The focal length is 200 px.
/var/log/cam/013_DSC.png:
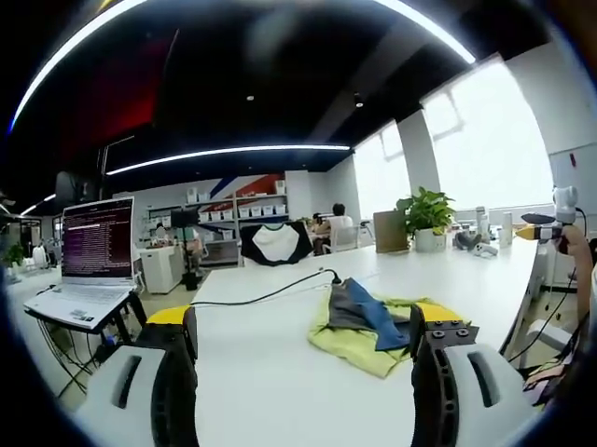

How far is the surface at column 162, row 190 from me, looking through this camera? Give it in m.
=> 4.64 m
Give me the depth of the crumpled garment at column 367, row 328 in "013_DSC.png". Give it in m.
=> 0.34 m
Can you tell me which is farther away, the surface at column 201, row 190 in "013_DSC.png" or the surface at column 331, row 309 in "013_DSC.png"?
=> the surface at column 201, row 190 in "013_DSC.png"
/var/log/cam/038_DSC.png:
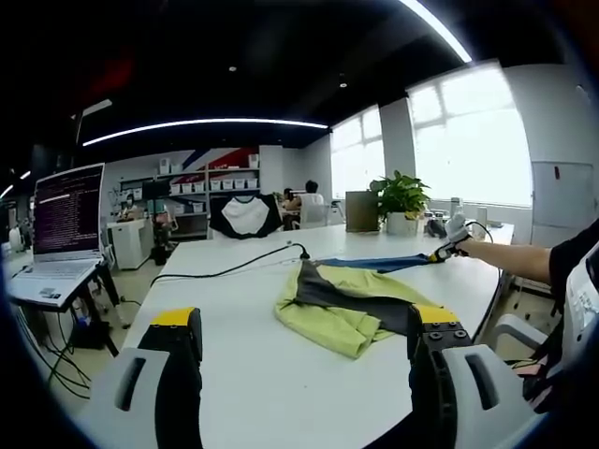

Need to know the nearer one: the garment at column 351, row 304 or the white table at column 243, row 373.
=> the white table
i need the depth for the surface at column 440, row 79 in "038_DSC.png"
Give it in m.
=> 1.72 m
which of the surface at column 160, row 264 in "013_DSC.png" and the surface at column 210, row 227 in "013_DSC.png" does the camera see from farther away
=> the surface at column 210, row 227 in "013_DSC.png"
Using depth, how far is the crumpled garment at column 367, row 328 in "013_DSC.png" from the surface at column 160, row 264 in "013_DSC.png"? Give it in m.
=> 3.38 m
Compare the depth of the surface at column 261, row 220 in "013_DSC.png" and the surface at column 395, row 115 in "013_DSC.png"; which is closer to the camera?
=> the surface at column 395, row 115 in "013_DSC.png"
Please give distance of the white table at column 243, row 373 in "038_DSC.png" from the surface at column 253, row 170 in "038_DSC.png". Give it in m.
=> 5.40 m
